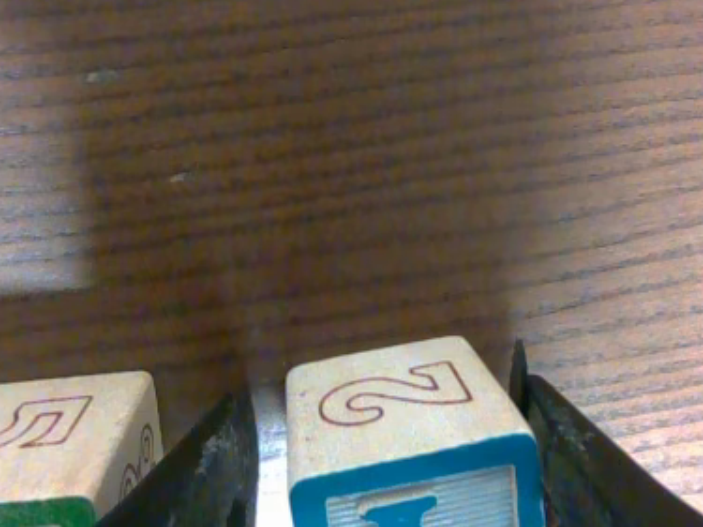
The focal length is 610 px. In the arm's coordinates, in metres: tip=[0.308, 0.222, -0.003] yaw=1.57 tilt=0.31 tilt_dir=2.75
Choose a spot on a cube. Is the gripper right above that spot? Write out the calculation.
Cube: at (413, 466)
Where the gripper would land: (371, 440)
Gap right in the image ≈ 0.002 m
Gap up in the image ≈ 0.010 m (measured in the arm's xy plane; from this camera angle, the point appears below the landing spot)
Image right, in the arm's axes = (cos(yaw), sin(yaw)) = (cos(1.57), sin(1.57)) = (0.001, 1.000)
Image up, in the arm's axes = (-sin(yaw), cos(yaw)) = (-1.000, 0.001)
Move = gap right × image right + gap up × image up = 0.002 × (0.001, 1.000) + 0.010 × (-1.000, 0.001) = (-0.010, 0.002) m
Target = tip + move = (0.308, 0.222) + (-0.010, 0.002) = (0.298, 0.224) m
Length of the move = √((-0.010)² + 0.002²) = 0.010 m
Lined up (within 0.02 m)? 0.010 < 0.02, so yes
